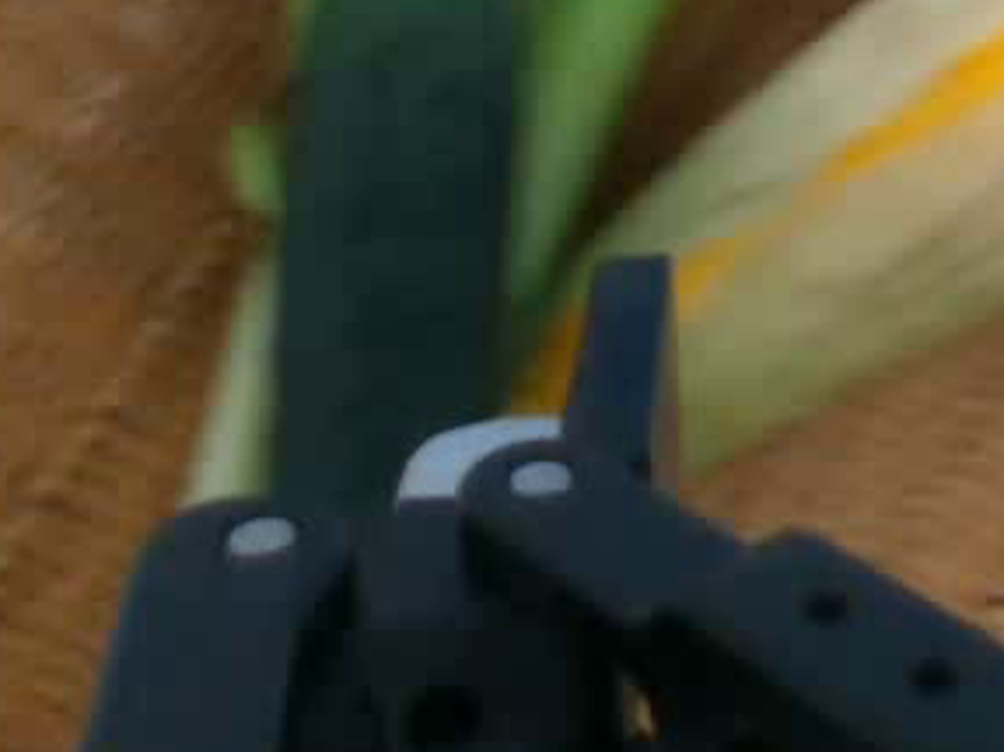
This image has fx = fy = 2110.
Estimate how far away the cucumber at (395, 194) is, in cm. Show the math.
Actual size ≈ 3.5 cm
Opposite edges: (283, 188), (507, 200)
Size in pixels = √((507 - 283)² + (200 - 188)²) = 224 px
Distance from the camera = focal length × actual size / size in pixels = 2110 × 3.5 / 224 = 33.0 cm
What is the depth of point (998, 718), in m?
0.10
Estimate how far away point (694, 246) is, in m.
0.35
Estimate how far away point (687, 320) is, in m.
0.35
